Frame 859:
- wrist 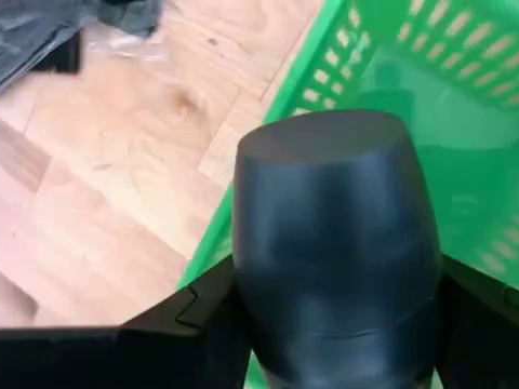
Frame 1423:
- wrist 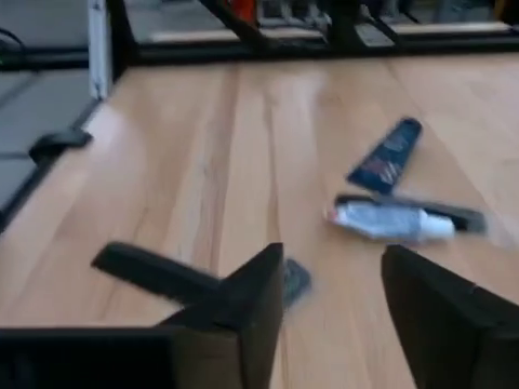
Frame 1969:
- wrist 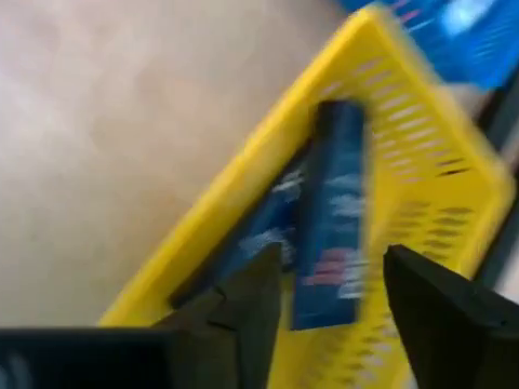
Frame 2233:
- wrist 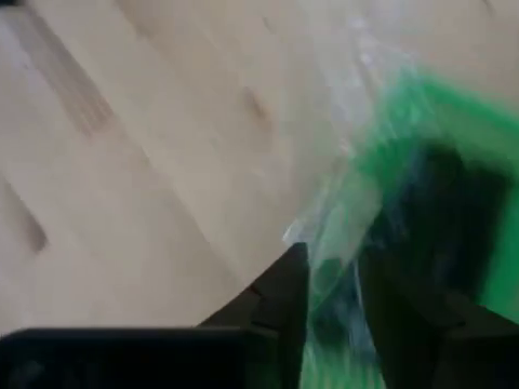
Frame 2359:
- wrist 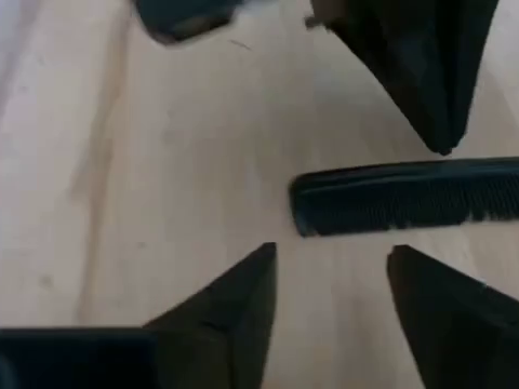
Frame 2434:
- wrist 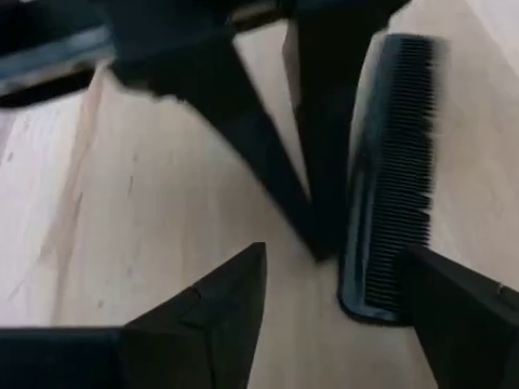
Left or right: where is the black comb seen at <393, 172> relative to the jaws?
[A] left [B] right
[B] right
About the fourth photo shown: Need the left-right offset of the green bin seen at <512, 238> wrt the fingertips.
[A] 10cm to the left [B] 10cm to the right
[B] 10cm to the right
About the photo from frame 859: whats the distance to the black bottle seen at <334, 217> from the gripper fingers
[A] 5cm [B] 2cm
[A] 5cm
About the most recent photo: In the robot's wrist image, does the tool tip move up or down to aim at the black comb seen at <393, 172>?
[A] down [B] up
[B] up
